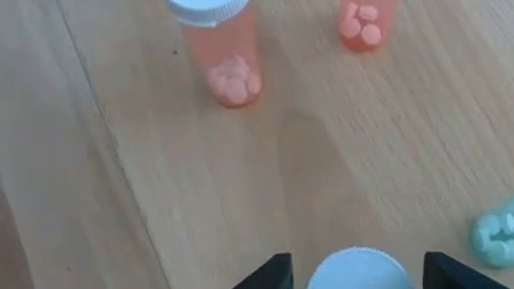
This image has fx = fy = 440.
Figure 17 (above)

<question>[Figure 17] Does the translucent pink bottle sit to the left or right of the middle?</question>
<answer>Right.</answer>
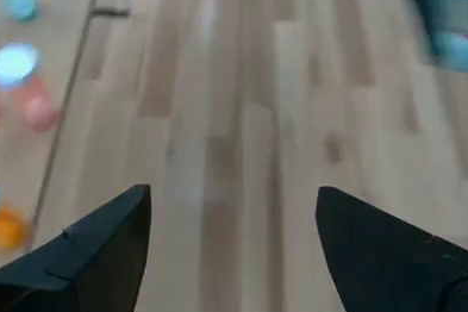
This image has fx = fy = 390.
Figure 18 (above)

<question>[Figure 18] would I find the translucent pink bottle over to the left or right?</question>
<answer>Left.</answer>
